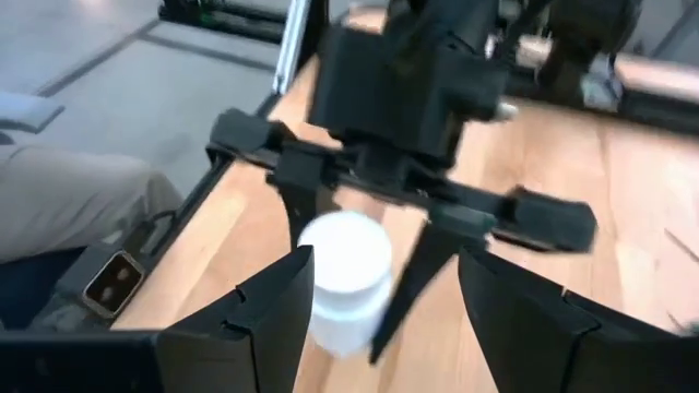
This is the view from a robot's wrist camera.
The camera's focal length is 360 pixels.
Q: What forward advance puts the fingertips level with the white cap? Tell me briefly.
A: 0.028 metres or so.
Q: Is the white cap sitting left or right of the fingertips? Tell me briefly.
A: Left, I think.
